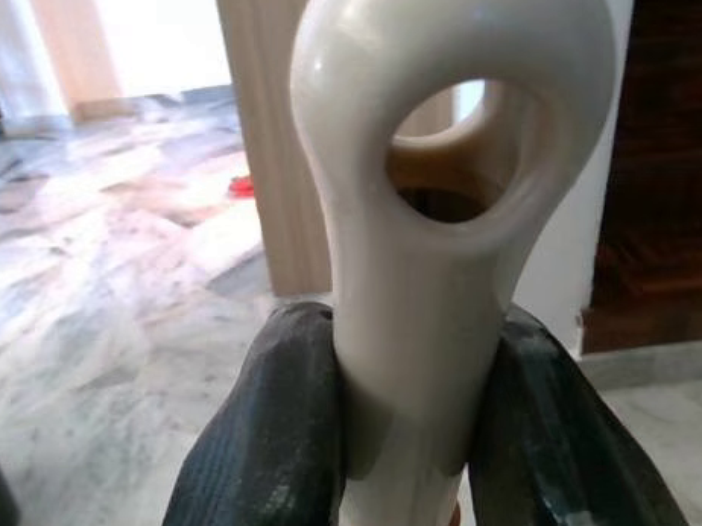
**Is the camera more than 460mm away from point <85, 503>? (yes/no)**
yes

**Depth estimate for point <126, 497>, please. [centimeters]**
102.3cm

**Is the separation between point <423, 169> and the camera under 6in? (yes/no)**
yes

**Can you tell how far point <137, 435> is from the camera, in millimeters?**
1148mm

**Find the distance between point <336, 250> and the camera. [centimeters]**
6.7cm

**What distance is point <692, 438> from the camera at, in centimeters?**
100.7cm

